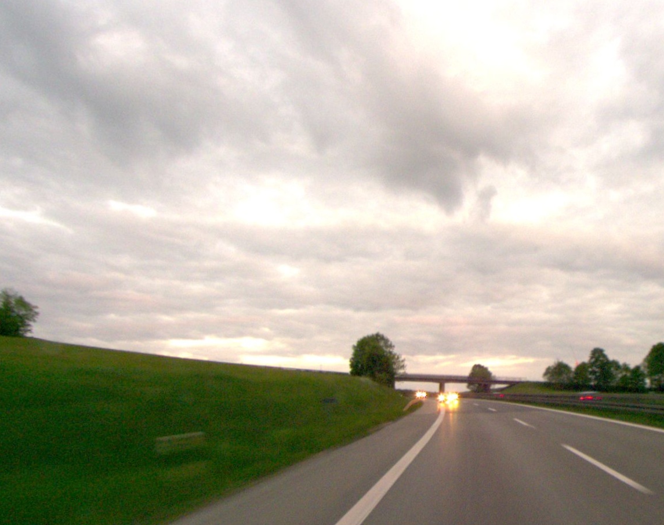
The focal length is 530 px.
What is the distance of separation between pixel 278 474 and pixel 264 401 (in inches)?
366

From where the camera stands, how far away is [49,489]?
24.2 feet

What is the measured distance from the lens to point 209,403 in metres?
16.3

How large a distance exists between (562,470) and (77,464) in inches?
330

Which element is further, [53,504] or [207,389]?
[207,389]

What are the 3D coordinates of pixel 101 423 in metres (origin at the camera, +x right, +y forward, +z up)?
(-4.45, 11.69, -3.28)

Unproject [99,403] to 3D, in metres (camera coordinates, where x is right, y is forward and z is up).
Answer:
(-4.91, 12.92, -3.17)

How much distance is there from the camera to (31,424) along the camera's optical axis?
35.3 feet

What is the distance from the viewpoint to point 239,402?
18222mm

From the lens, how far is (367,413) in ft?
94.6

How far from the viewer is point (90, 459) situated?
31.9ft

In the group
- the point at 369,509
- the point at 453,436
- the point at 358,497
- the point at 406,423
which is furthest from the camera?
the point at 406,423

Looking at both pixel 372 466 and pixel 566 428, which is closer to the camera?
pixel 372 466

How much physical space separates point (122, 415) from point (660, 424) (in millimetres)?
16509

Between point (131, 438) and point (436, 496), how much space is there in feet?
20.0

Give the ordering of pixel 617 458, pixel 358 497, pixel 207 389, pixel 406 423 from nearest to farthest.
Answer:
1. pixel 358 497
2. pixel 617 458
3. pixel 207 389
4. pixel 406 423

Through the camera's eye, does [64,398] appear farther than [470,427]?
No

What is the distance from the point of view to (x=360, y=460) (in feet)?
40.9

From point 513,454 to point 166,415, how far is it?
8391 mm

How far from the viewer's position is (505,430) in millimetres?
18493

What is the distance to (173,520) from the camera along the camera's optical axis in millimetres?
7279

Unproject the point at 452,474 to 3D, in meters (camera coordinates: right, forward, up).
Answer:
(2.27, 9.54, -4.01)

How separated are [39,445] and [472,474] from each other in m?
7.38
